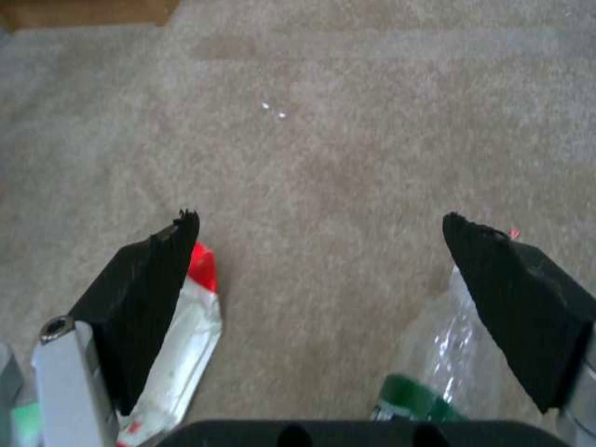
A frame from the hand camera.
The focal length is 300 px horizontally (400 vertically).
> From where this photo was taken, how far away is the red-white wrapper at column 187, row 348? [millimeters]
That's 236mm.
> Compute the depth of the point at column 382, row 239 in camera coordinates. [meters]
0.273m, roughly.
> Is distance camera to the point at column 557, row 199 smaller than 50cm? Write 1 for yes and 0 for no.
1
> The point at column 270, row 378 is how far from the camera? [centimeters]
Around 23.6cm.
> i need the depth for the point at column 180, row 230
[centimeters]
Looks like 10.9cm.
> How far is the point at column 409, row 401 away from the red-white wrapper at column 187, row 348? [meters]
Somewhere around 0.164m.
